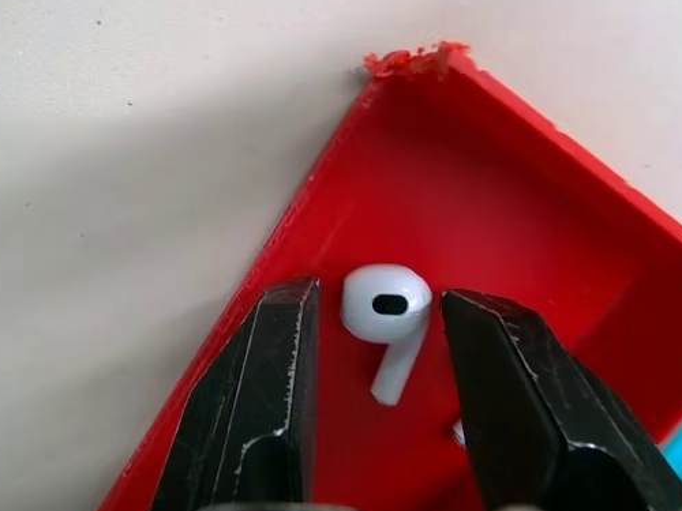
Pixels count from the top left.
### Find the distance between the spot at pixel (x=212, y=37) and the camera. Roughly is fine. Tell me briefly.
Approximately 4 inches.

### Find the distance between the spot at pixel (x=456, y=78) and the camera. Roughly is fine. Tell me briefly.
Approximately 3 inches.

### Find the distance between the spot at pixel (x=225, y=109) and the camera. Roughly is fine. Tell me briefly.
Approximately 4 inches.

